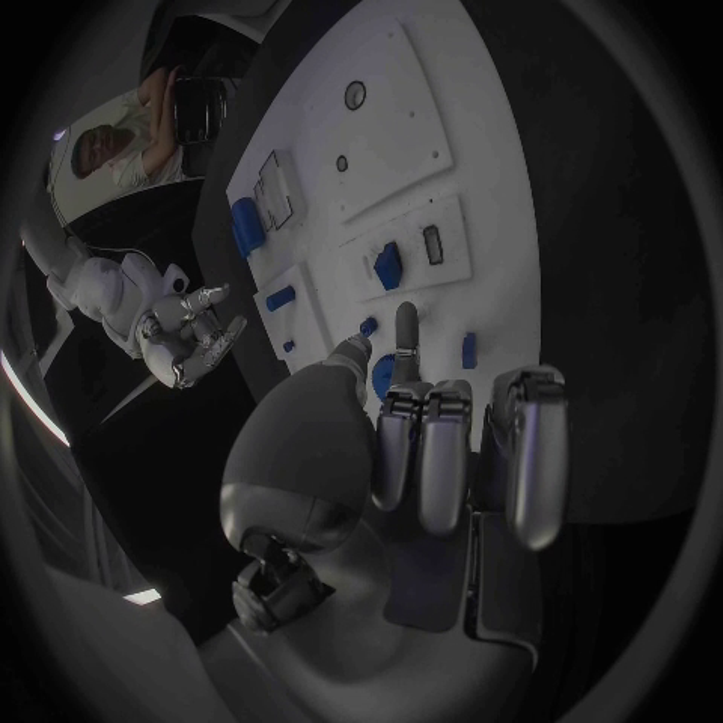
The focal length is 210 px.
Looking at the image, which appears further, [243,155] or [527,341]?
[243,155]

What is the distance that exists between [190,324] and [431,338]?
28.1cm

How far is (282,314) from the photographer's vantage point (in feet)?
0.861

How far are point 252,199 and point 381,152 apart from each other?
194mm

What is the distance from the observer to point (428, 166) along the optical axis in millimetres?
107

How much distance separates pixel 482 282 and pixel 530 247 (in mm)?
40

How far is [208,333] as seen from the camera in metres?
0.210

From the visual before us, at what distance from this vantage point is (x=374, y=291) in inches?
7.06

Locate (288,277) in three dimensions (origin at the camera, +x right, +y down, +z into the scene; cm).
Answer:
(-9.1, -8.0, 22.8)

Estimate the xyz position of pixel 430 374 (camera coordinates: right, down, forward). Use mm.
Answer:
(60, 9, 184)

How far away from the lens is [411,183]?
11.8 centimetres

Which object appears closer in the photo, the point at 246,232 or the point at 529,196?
the point at 529,196

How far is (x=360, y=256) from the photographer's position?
17.1 centimetres

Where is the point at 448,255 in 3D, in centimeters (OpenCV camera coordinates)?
(5.9, -6.0, 13.2)

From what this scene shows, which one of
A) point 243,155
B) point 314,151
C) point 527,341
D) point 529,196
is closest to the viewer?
point 529,196

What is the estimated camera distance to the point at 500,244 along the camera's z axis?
0.110 metres

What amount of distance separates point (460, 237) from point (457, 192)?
2.5cm

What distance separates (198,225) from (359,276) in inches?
19.81

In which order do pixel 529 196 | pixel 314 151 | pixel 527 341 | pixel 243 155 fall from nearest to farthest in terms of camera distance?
pixel 529 196
pixel 527 341
pixel 314 151
pixel 243 155

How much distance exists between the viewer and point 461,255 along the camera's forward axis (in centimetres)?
12.6

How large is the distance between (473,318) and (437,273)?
0.128 feet

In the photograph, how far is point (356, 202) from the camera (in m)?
0.147

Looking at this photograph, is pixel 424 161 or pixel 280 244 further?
pixel 280 244
